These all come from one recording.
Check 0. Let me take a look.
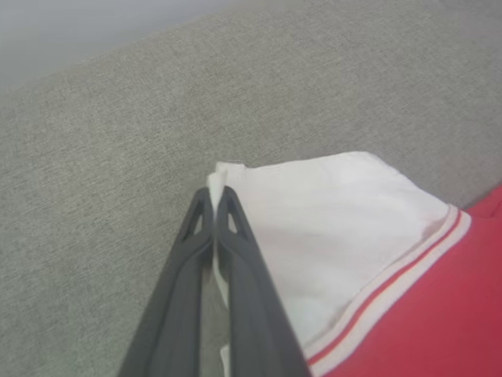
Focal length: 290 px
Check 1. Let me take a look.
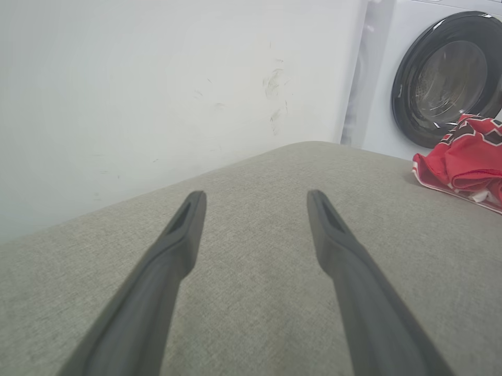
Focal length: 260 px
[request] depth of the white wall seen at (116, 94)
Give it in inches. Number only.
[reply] 16.3
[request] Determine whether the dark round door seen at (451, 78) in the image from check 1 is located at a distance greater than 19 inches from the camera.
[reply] Yes.
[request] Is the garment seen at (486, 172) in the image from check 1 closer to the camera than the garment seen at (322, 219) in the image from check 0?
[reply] No.
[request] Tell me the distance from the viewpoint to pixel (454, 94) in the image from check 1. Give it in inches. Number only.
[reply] 35.9
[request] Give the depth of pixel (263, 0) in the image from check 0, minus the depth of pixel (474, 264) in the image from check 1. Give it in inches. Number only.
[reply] 1.8
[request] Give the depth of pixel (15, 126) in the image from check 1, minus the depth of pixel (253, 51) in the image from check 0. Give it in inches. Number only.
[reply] 4.2
